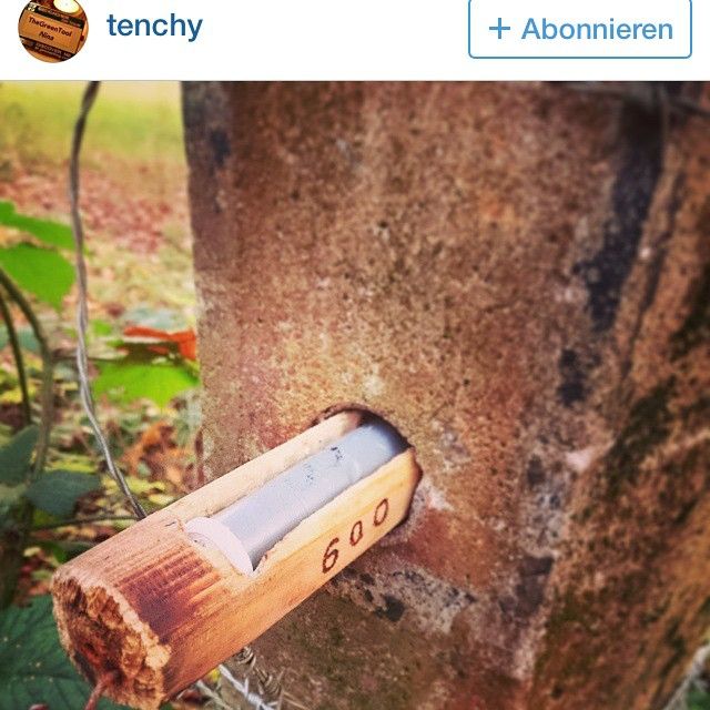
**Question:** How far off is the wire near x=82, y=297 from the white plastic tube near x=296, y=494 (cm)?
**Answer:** 12.5 cm

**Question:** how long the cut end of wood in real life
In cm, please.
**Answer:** 4.6 cm

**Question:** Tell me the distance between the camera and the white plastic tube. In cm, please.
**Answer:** 31.4 cm

